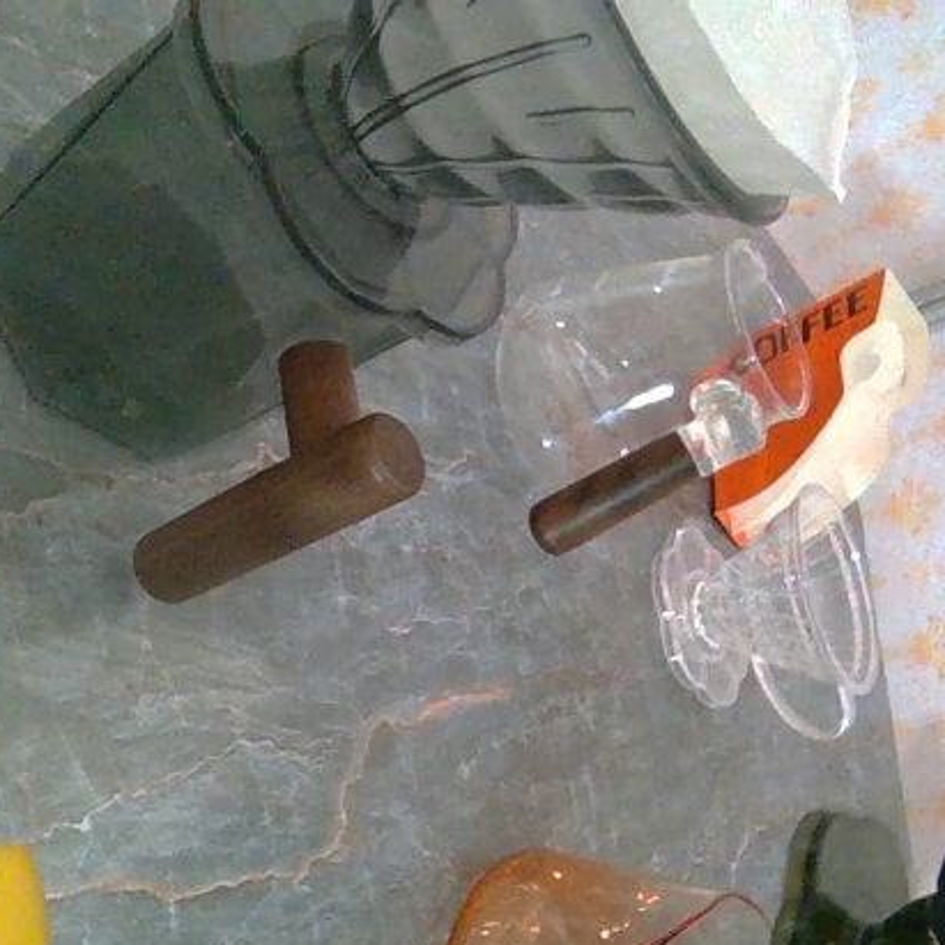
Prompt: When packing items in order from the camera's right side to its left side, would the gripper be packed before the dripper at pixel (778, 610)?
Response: No.

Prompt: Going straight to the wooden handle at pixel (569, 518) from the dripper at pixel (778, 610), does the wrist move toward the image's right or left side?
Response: Left.

